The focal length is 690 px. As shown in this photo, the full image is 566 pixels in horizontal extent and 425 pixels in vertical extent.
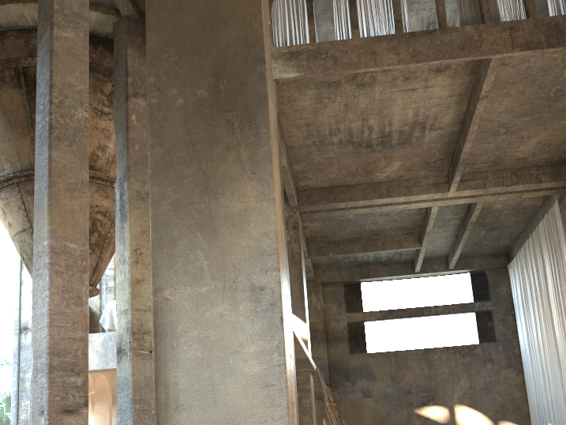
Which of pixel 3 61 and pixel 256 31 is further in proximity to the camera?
pixel 3 61

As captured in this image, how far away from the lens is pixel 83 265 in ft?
17.5

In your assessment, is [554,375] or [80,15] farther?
[554,375]

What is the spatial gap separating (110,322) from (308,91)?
6.64 meters

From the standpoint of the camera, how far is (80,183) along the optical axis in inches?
219

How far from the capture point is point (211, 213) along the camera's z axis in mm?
6000

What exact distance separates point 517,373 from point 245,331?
81.5 ft

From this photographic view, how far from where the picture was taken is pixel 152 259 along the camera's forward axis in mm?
5919

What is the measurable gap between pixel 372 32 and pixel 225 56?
29.1 feet

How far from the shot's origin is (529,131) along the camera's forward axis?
1845cm

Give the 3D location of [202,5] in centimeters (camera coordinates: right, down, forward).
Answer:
(-74, -189, 672)

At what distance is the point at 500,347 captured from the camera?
28.1 m

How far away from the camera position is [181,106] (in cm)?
638

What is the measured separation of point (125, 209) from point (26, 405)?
7.03m

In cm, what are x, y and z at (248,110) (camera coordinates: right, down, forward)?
(-30, -89, 630)

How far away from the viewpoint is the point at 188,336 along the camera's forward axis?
18.6 feet

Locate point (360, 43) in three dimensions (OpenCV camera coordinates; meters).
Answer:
(1.55, -3.33, 14.31)

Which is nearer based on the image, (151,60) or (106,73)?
(151,60)

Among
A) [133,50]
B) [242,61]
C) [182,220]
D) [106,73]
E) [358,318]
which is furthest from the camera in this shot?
[358,318]

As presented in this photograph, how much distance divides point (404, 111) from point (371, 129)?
1.11 meters

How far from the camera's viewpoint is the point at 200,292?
18.9 ft

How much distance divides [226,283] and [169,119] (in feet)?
5.28

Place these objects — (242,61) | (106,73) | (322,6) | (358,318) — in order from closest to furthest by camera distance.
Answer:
(242,61) → (106,73) → (322,6) → (358,318)
